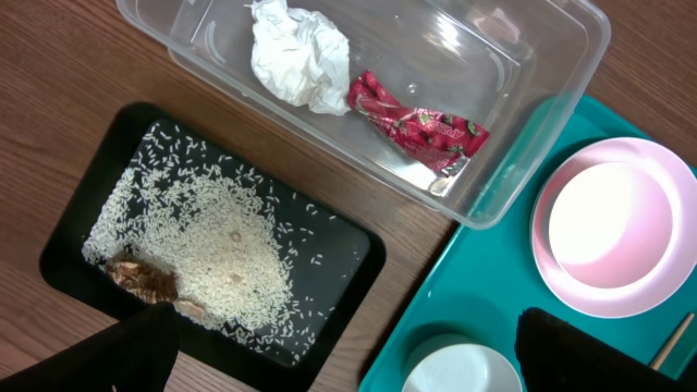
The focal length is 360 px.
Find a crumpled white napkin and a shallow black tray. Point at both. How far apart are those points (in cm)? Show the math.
Crumpled white napkin: at (296, 57), depth ≈ 30.4 cm
Shallow black tray: at (65, 262), depth ≈ 33.3 cm
Gap in the image plane ≈ 29.0 cm
Depth gap = 33.3 - 30.4 = 2.9 cm
Total distance = √(gap in the image plane² + depth gap²) = √(29.0² + 2.9²) = 29.1 cm
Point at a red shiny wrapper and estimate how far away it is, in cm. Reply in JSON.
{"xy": [419, 125], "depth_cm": 31.5}
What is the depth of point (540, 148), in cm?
25.9
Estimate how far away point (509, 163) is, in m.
0.342
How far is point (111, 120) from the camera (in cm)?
33.7
